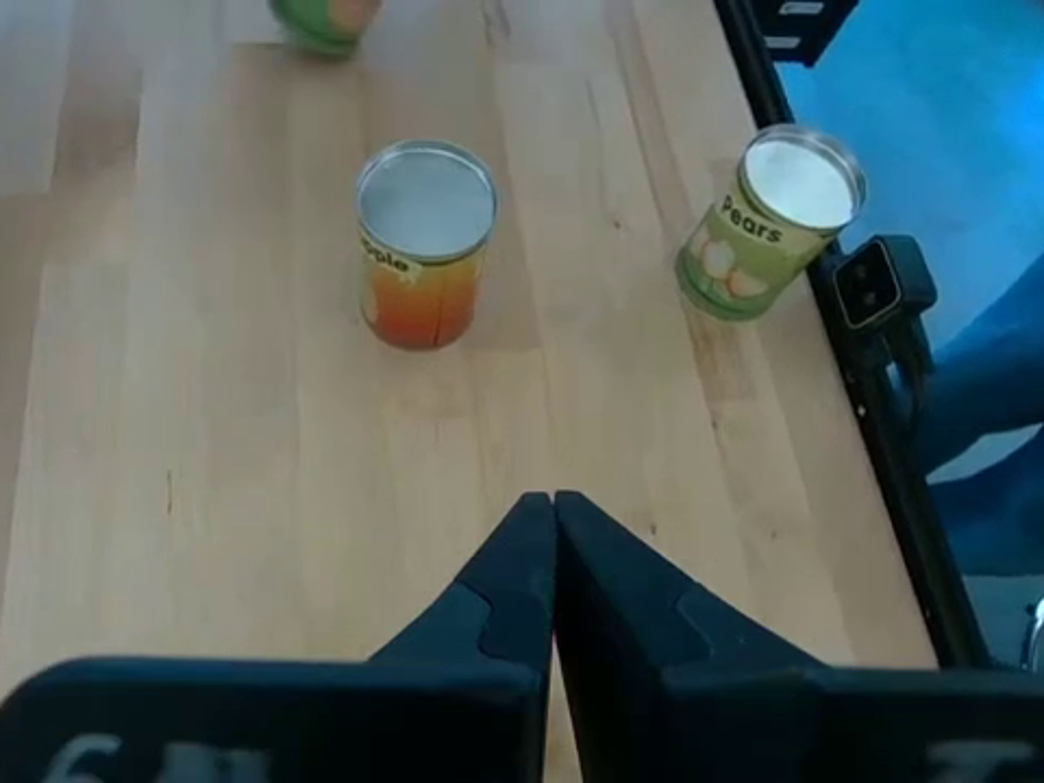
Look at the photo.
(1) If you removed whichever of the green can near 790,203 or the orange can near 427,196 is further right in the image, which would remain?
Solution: the orange can
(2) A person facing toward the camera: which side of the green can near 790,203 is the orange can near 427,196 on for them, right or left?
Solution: right
